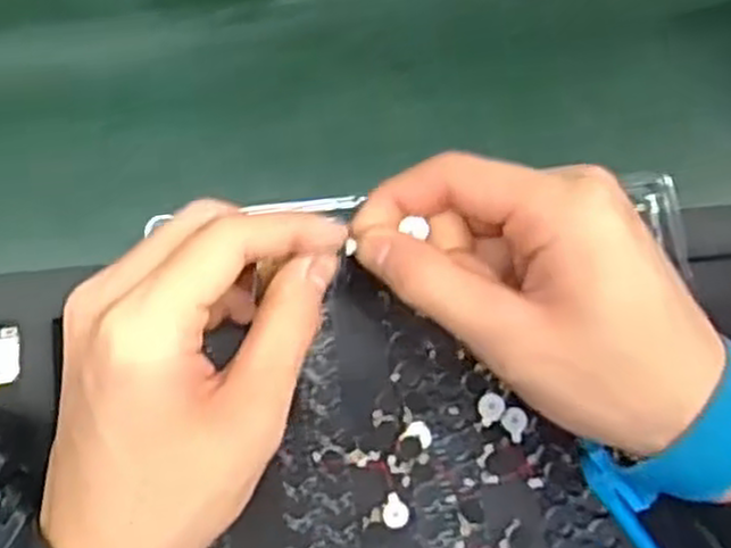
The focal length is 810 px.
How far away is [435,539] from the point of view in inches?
13.86

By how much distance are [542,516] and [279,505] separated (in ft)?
0.33

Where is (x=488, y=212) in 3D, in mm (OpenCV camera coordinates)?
(37, -23, 285)

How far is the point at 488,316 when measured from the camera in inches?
11.11

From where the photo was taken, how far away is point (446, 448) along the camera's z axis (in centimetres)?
35.3

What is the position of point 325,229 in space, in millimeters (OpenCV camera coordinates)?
(-15, -16, 277)

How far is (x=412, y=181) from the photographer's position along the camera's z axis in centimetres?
29.4

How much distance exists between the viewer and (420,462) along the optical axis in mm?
350

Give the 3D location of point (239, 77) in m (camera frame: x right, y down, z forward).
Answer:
(-0.063, -0.097, 0.391)

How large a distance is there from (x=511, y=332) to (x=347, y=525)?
115 mm

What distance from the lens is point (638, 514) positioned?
0.32 meters

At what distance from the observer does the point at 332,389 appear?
1.141ft

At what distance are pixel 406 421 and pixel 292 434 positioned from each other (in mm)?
46

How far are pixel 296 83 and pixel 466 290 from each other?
0.510 feet

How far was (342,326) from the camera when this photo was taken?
1.146ft

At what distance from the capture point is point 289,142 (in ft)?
1.30
